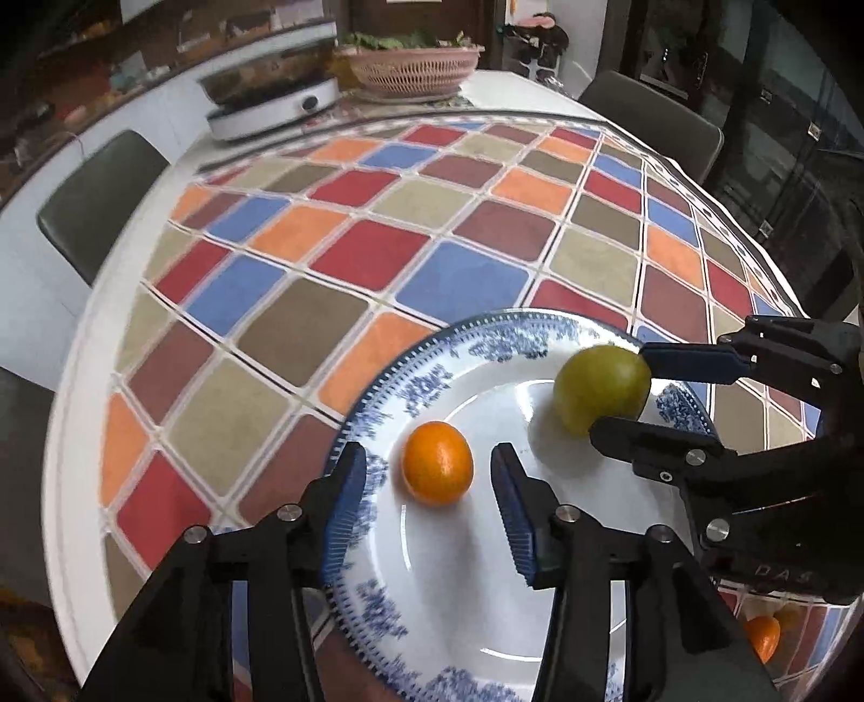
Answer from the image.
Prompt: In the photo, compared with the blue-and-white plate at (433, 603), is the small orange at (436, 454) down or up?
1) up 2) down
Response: 1)

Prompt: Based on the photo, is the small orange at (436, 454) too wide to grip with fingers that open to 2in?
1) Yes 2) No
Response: 2)

